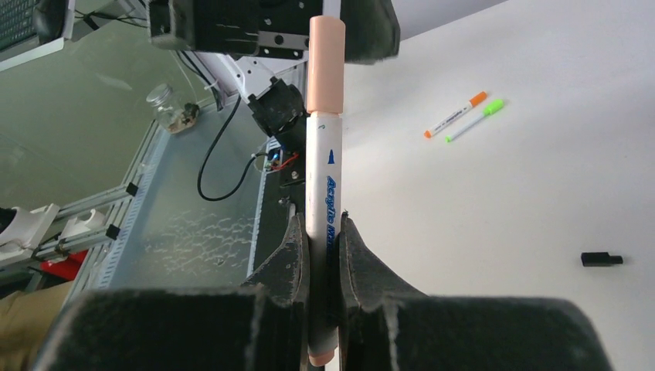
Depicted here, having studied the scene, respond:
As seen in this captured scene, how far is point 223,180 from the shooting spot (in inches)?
27.72

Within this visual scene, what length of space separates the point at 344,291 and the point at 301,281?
1.2 cm

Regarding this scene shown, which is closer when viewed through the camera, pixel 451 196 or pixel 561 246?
pixel 561 246

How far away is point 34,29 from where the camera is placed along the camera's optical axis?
637 mm

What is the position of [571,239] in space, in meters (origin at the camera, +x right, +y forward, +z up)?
(0.276, 0.377, -0.062)

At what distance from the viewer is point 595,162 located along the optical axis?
1.368 feet

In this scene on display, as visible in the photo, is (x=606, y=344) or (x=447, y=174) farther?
(x=447, y=174)

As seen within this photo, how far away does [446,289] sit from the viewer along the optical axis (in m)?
0.40

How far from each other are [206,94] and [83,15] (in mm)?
312

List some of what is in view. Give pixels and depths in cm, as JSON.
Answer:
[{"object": "orange pen", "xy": [456, 114], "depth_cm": 54.9}, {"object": "green pen", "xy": [475, 118], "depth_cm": 53.0}, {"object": "black cap", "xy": [601, 259], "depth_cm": 34.8}]

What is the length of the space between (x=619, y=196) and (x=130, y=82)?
1872 mm

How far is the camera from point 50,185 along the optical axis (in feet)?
5.29

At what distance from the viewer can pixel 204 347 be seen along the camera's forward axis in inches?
1.22

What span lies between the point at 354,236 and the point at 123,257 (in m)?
0.73

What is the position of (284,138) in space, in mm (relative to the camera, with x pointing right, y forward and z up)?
(-85, 622, 88)

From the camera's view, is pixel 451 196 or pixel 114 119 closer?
pixel 451 196

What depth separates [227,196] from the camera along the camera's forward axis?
2.186 feet

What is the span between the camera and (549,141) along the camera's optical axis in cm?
46.0
